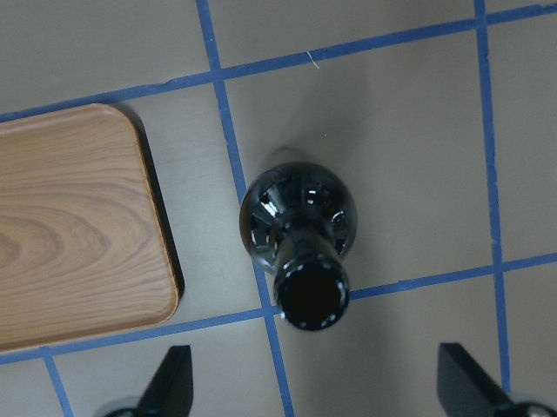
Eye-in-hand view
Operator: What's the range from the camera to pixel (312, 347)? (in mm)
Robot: Estimated at 413mm.
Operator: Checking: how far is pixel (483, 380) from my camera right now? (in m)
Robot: Close to 0.119m.
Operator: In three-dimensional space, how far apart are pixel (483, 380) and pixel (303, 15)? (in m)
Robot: It comes to 0.298m.
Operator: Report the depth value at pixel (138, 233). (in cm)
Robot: Looks like 37.6cm.
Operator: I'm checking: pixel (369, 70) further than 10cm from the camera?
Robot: yes
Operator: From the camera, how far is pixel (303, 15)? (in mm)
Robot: It's 328mm away.
